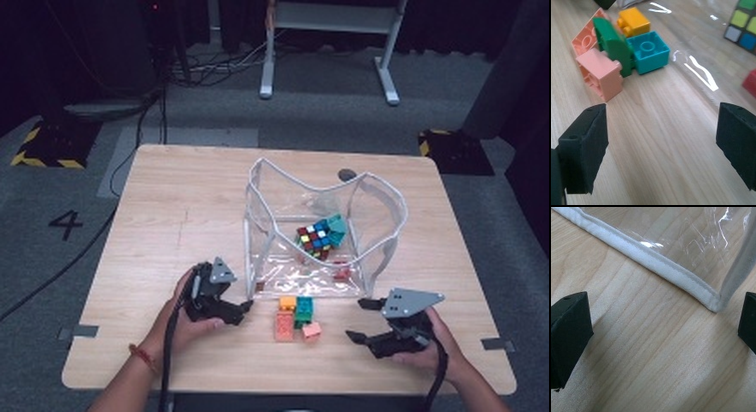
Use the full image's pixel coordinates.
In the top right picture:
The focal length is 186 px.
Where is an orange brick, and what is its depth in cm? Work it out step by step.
Location: (634, 21)
Edge pixels: (618, 25), (646, 18)
Apparent size = √((646 − 618)² + (25 − 18)²) = 29 px
Actual size ≈ 2.9 cm
Distance = focal length × actual size ÷ apparent size = 186 × 2.9 ÷ 29 = 18.6 cm
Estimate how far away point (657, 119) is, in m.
0.157
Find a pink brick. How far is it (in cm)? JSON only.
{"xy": [599, 72], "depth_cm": 14.0}
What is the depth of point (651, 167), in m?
0.136
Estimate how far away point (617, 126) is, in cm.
15.2
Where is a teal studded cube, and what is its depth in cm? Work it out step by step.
Location: (649, 51)
Edge pixels: (644, 33), (655, 69)
Apparent size = √((655 − 644)² + (69 − 33)²) = 38 px
Actual size ≈ 3.7 cm
Distance = focal length × actual size ÷ apparent size = 186 × 3.7 ÷ 38 = 18.1 cm
